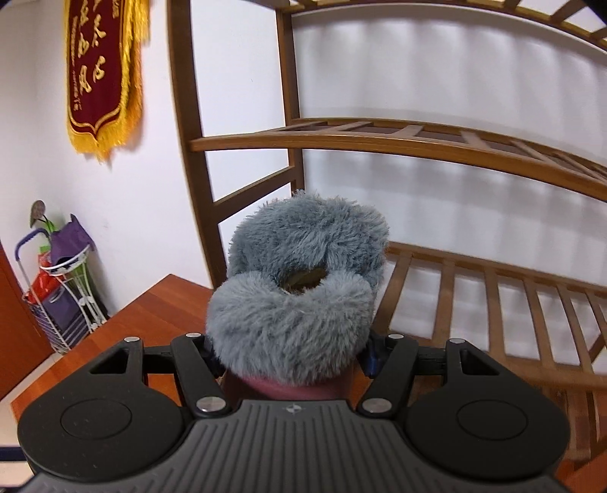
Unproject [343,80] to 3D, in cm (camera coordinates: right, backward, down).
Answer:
(7.2, -35.8, -25.6)

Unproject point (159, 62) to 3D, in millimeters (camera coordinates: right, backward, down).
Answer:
(-322, -500, -454)

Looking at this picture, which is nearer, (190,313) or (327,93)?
(327,93)

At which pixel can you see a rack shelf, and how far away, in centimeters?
(493,300), 31.0 centimeters

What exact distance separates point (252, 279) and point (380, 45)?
0.386 meters

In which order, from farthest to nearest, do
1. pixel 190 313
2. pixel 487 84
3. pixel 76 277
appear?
pixel 76 277 > pixel 190 313 > pixel 487 84

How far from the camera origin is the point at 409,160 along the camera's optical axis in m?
0.375

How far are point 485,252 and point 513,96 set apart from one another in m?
0.244

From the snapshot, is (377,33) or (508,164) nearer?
(508,164)

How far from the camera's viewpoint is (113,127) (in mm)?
641

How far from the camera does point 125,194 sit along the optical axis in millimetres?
821

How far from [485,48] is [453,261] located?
0.324 meters

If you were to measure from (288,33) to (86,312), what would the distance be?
1716mm

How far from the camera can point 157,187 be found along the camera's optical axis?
2.322 feet

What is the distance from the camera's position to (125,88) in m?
0.529

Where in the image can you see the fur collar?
(300, 288)

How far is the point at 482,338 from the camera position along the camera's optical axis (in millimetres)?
444

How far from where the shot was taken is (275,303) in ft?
0.310

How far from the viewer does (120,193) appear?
32.80 inches
